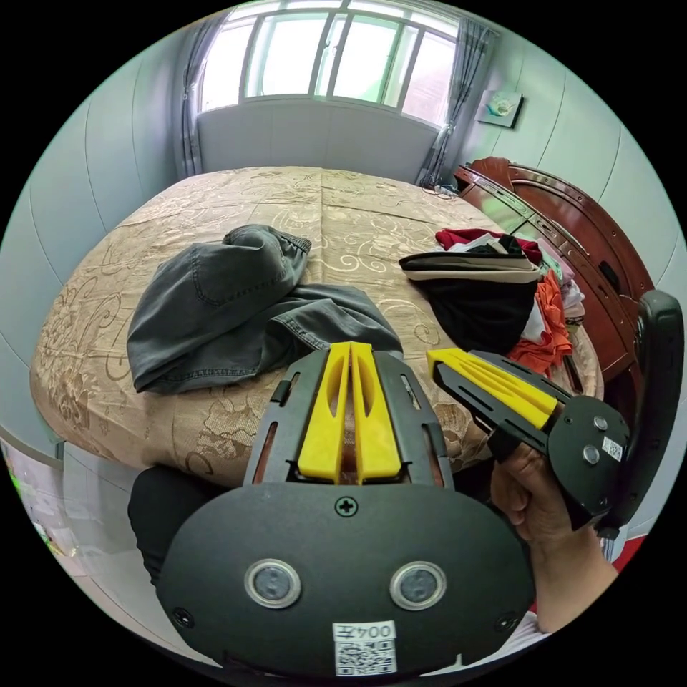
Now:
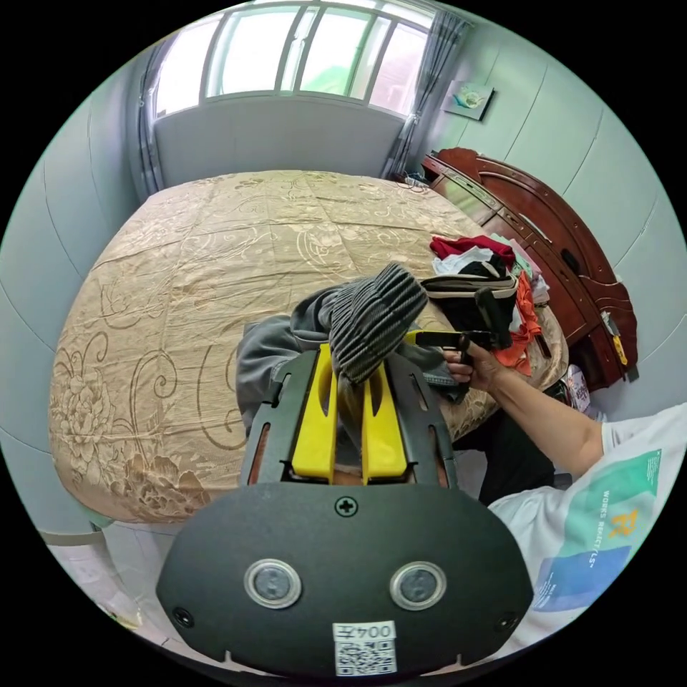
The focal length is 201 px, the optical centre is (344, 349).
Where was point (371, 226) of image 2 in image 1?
[367, 211]
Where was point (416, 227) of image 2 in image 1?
[426, 220]
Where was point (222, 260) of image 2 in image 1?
[199, 228]
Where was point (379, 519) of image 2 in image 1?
on the gripper
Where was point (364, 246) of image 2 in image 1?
[348, 225]
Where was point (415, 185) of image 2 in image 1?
[443, 193]
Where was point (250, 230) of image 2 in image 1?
[238, 206]
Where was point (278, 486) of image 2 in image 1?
on the gripper
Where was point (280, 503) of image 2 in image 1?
on the gripper
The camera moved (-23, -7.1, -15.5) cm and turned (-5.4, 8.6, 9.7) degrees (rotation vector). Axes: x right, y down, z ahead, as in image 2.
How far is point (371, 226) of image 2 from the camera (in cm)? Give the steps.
In image 1: (367, 211)
Lens distortion: too large to triangulate
Estimated depth ≈ 81.5 cm
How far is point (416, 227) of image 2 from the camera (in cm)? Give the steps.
In image 1: (426, 220)
Lens distortion: too large to triangulate
Estimated depth ≈ 92.7 cm
